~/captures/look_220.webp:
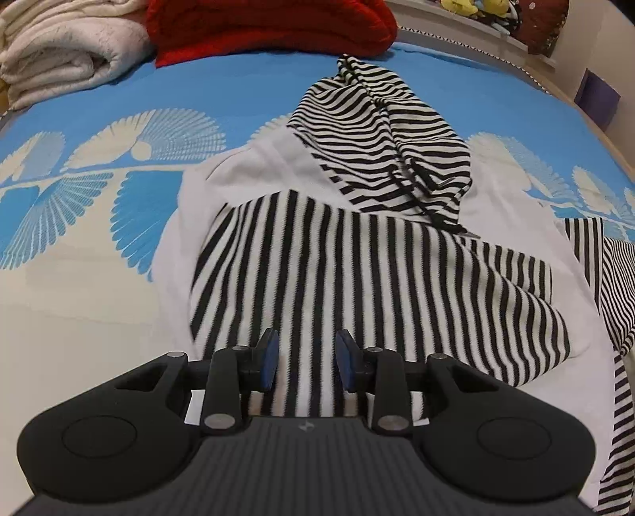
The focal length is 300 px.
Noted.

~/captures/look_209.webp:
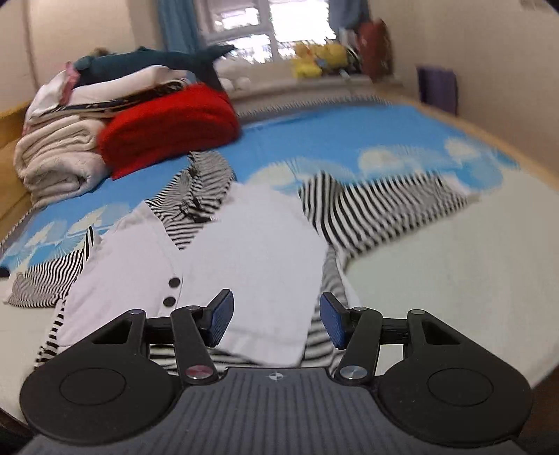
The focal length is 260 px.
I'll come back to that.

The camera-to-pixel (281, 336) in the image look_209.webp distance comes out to 11 inches.
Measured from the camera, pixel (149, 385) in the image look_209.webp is 2 inches away.
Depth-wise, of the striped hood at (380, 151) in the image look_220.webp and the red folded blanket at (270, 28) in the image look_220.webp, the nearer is the striped hood.
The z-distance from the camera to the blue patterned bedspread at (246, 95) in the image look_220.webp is 17 inches.
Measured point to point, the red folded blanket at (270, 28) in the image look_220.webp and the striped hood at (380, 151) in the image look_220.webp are 18 inches apart.
